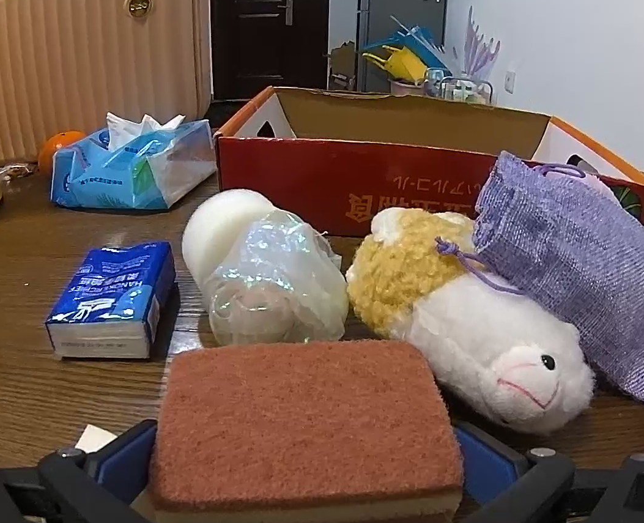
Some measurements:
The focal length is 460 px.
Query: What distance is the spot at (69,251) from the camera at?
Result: 11.8 inches.
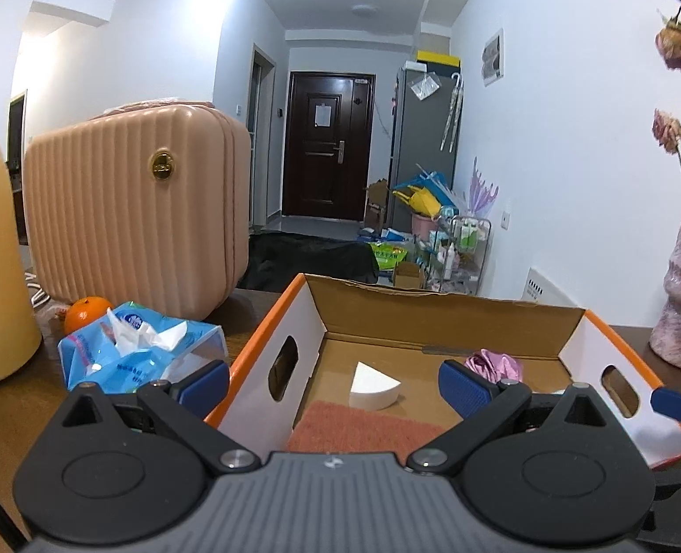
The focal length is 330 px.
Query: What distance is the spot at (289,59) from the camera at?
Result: 150.0 inches.
